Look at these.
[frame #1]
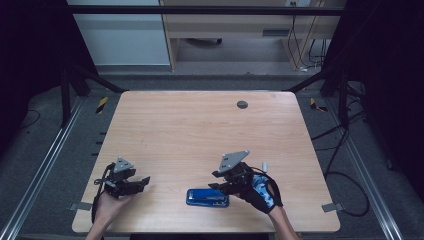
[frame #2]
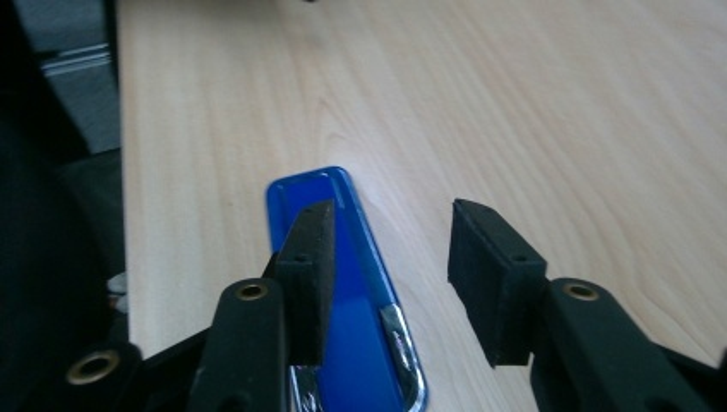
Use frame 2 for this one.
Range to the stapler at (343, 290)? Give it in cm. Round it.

17 centimetres

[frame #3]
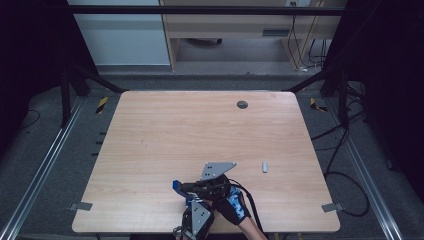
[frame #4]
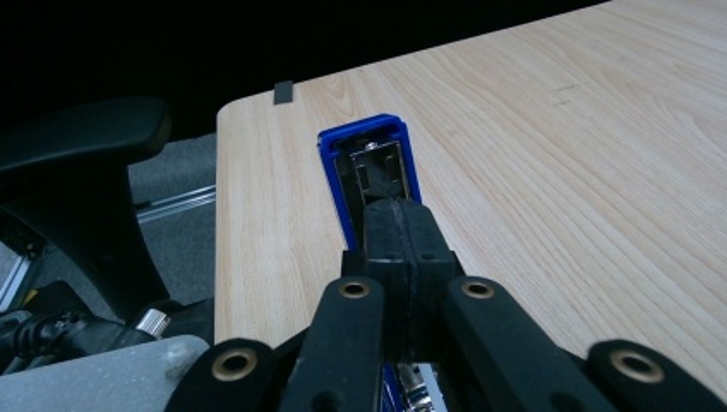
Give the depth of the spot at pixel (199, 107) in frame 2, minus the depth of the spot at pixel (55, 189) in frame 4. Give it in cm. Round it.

-6 centimetres

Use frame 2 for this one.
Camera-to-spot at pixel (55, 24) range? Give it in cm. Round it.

123 centimetres

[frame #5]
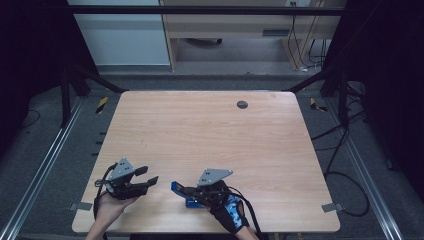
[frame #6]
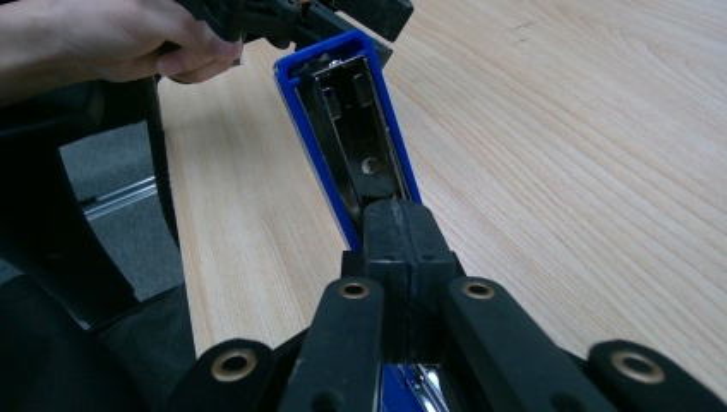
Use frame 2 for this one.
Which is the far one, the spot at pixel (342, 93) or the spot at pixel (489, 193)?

the spot at pixel (342, 93)

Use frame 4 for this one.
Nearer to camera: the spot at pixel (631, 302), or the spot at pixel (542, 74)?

the spot at pixel (631, 302)

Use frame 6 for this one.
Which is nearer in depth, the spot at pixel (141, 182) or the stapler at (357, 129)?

the stapler at (357, 129)

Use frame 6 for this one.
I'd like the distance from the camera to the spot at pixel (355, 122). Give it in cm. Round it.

10 centimetres

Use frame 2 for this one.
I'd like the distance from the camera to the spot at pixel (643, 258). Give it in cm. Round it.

19 centimetres

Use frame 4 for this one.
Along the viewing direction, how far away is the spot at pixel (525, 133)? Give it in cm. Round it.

29 centimetres

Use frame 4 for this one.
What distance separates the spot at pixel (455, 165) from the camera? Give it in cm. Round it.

28 centimetres

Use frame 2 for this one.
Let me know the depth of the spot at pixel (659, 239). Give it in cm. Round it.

20 centimetres

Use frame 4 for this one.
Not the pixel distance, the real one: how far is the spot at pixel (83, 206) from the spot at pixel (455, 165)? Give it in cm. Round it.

33 centimetres

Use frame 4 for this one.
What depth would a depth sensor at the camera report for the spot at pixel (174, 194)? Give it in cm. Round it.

136 centimetres

